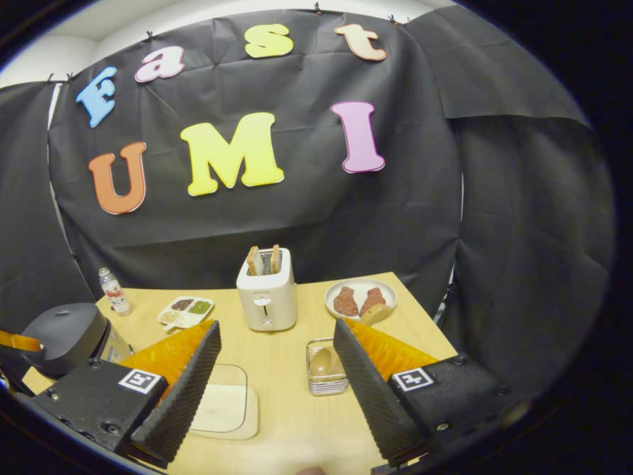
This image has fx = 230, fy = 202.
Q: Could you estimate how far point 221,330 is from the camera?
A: about 521 mm
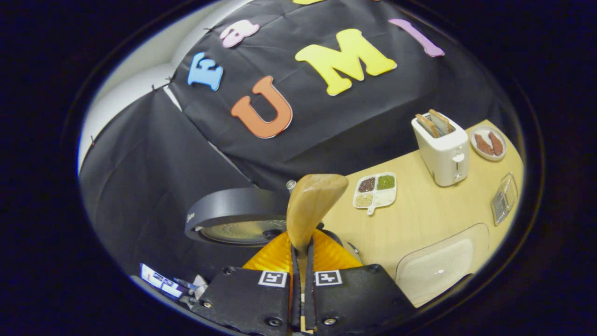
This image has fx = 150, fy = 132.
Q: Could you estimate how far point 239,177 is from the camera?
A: about 815 mm
